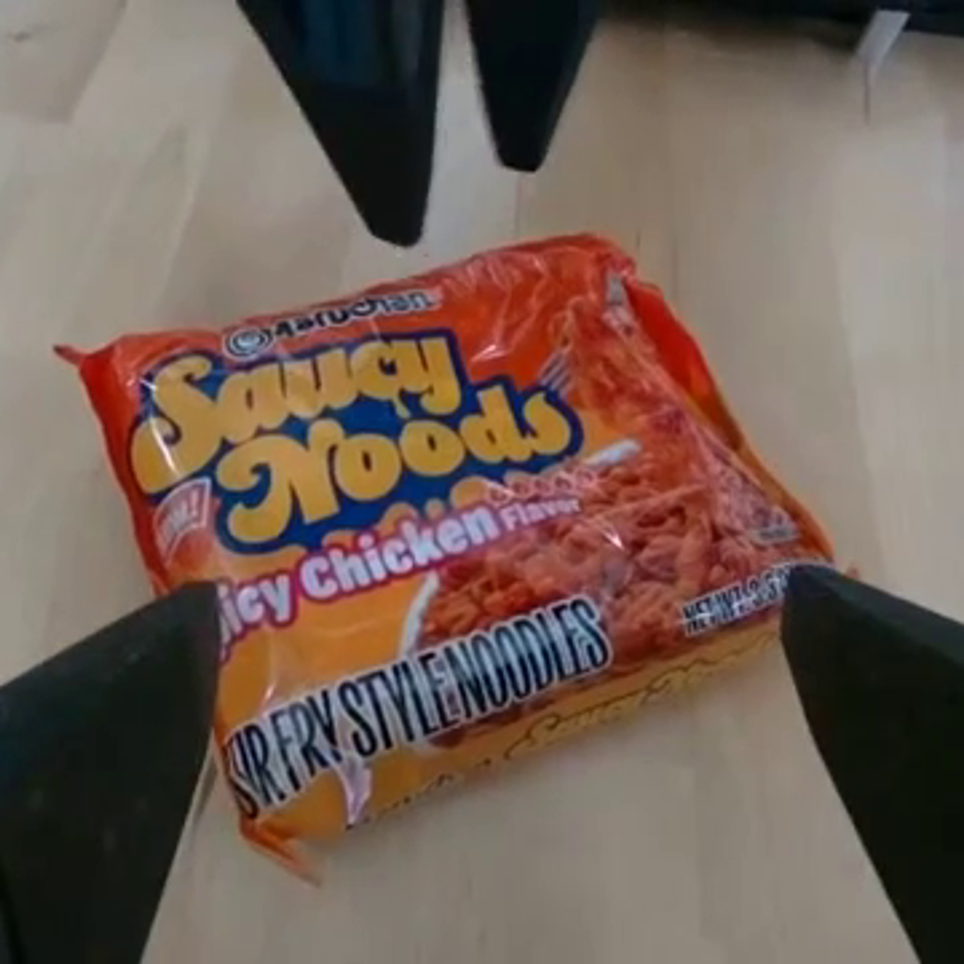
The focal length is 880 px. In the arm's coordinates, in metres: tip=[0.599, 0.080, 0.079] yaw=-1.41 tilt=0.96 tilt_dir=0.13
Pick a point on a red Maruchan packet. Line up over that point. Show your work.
Red Maruchan packet: at (475, 507)
Where the gripper would land: (456, 743)
Error right in the image ≈ 0.004 m
Error up in the image ≈ 0.042 m
Image right, in the arm's axes = (cos(yaw), sin(yaw)) = (cos(-1.41), sin(-1.41)) = (0.160, -0.987)
Image up, in the arm's axes = (-sin(yaw), cos(yaw)) = (0.987, 0.160)
Move = error right * image right + error up * image up = 0.004 * (0.160, -0.987) + 0.042 * (0.987, 0.160) = (0.042, 0.003) m
Goal = tip + move = (0.599, 0.080) + (0.042, 0.003) = (0.641, 0.083) m
Distance to move = sqrt(0.042^2 + 0.003^2) = 0.042 m
Lined up before moving (within 0.02 m)? 0.042 >= 0.02, so no
